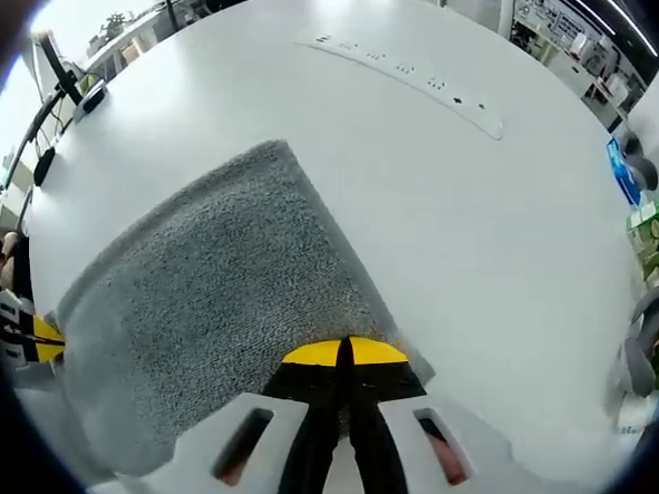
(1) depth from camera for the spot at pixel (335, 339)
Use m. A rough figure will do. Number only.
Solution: 0.11
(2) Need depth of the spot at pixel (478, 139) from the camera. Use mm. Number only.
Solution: 175
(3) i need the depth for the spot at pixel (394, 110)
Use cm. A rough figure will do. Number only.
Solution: 18
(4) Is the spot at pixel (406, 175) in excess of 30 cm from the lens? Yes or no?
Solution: No.
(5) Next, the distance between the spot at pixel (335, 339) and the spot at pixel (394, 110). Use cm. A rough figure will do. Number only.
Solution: 19
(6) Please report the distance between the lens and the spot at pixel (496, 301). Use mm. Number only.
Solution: 131
